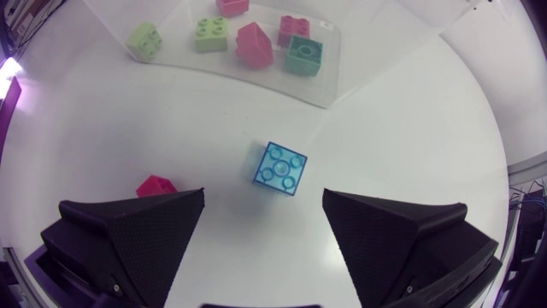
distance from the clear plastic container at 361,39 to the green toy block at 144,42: 17.0 centimeters
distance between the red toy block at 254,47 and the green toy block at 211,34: 3.2 centimeters
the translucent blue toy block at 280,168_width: 3.1 centimeters
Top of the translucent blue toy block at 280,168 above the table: 2.0 centimeters
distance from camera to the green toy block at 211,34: 11.5 centimeters
